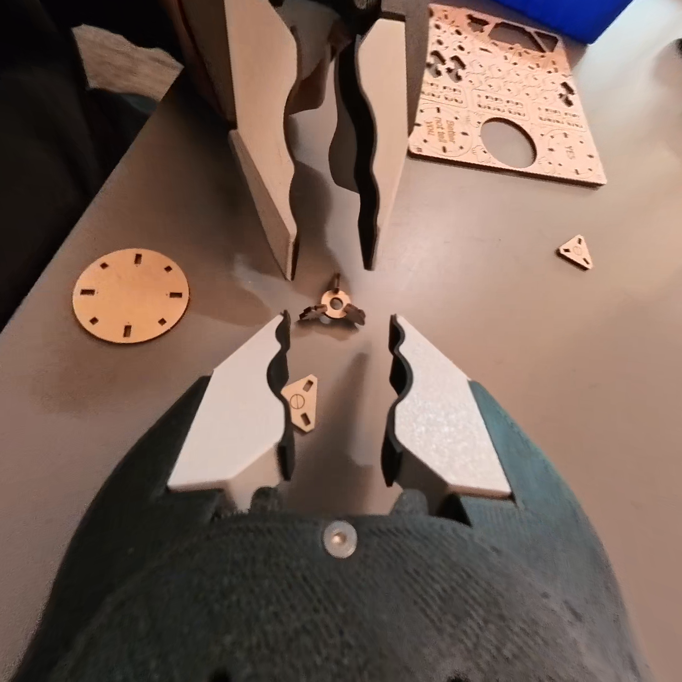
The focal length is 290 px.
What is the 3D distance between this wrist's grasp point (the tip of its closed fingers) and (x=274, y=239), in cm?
4.9

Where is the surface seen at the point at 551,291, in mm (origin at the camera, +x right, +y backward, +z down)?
(153, -209, -36)

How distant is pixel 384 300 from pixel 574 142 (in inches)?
9.68

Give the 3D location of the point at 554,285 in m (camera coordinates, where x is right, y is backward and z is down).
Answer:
(0.157, -0.211, -0.041)

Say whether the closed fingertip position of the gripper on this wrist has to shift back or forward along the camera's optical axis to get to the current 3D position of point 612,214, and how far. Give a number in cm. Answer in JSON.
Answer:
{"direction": "forward", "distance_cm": 9.1}

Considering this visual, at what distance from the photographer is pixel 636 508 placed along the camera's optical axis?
176 millimetres

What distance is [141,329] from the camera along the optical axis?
0.480ft

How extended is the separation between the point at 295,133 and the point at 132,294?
0.153 metres

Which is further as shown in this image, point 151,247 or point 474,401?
point 151,247

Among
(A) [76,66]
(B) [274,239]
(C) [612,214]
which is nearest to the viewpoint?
(B) [274,239]

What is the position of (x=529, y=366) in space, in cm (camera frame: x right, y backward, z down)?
(12.4, -18.9, 1.7)

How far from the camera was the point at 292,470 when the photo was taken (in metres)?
0.078

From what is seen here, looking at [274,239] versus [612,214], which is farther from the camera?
[612,214]

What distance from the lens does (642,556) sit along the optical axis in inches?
6.62

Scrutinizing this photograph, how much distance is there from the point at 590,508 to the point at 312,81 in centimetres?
29.3

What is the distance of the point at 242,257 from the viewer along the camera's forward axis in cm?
17.0

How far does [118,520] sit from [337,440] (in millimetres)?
108

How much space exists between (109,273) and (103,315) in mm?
23

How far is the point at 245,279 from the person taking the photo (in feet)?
0.547

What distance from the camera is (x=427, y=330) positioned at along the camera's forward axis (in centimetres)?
18.1

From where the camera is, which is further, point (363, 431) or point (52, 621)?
point (363, 431)

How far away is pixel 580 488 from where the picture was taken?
0.172m

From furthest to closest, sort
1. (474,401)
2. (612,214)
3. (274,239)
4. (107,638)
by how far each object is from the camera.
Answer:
(612,214) > (274,239) > (474,401) > (107,638)

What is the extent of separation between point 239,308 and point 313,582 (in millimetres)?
140

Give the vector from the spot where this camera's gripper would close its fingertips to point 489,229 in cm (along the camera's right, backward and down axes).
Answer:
(11.1, -6.1, -6.9)

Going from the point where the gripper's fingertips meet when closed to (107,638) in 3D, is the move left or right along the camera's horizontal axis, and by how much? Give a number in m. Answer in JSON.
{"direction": "left", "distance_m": 0.032}

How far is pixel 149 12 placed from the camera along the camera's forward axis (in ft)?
0.609
